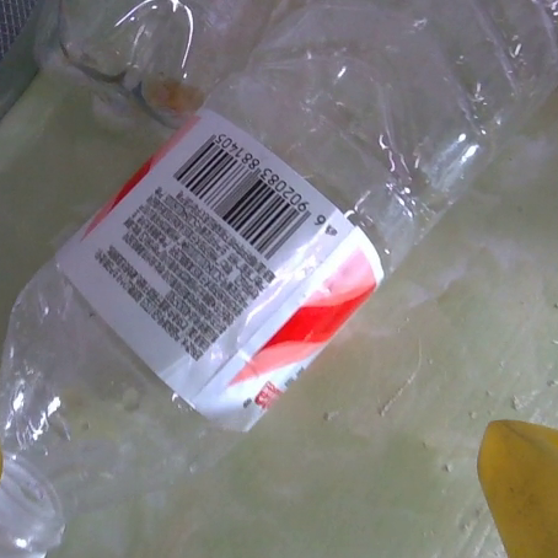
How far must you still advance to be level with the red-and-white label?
0.015m
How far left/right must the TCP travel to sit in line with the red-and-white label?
0.004m to the left
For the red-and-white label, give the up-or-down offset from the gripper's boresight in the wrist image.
0.025m up
